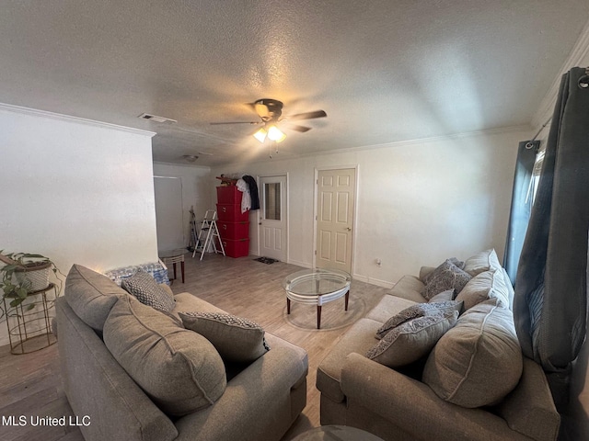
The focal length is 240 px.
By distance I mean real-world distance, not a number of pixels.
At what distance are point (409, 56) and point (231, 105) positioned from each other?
1.45 metres

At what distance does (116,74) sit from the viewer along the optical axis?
64.6 inches

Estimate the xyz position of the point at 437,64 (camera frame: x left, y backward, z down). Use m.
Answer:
(-0.90, -1.50, -0.98)

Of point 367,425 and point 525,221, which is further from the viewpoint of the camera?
point 525,221

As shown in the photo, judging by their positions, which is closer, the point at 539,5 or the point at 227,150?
the point at 539,5

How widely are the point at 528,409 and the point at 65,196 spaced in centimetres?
379

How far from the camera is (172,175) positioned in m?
5.87

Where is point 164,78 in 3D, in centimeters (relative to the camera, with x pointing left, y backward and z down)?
(93, -169, -101)

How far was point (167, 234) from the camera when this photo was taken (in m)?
5.92

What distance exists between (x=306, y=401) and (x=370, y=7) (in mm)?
2169

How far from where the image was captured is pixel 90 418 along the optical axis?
1.12m

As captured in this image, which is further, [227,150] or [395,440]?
[227,150]

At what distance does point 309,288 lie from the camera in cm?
282

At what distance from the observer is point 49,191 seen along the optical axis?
2430mm

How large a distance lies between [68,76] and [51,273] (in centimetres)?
202

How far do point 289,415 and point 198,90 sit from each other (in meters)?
2.30

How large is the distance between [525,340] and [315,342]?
5.47 feet

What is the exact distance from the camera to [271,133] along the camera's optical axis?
2127 millimetres

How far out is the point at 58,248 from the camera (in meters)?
2.52

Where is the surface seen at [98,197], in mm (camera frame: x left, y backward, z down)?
(2251, -2736, -260)

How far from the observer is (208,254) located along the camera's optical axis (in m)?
5.86

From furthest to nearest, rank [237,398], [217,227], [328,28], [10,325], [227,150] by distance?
[217,227]
[227,150]
[10,325]
[328,28]
[237,398]

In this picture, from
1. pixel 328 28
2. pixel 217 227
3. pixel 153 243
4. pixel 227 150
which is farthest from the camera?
pixel 217 227
